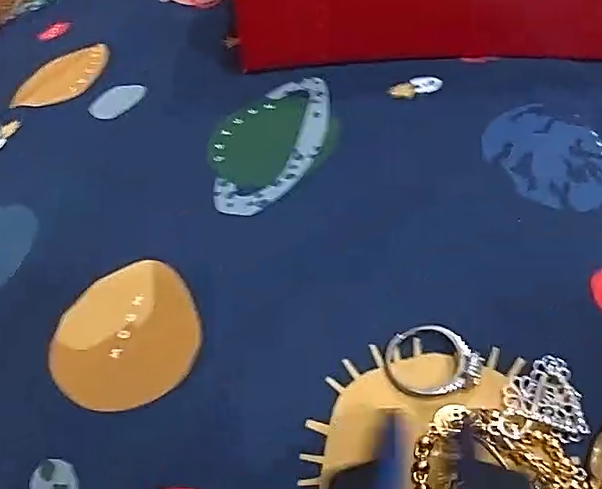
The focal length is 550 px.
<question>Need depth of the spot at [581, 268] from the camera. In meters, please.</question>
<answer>0.148 meters.</answer>
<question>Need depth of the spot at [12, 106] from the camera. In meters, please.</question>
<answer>0.233 meters.</answer>
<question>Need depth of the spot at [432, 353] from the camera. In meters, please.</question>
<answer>0.135 meters.</answer>
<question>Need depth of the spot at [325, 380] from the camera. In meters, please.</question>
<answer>0.133 meters.</answer>
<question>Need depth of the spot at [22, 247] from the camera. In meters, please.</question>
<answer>0.172 meters.</answer>
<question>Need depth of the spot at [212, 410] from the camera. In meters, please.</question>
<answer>0.130 meters.</answer>
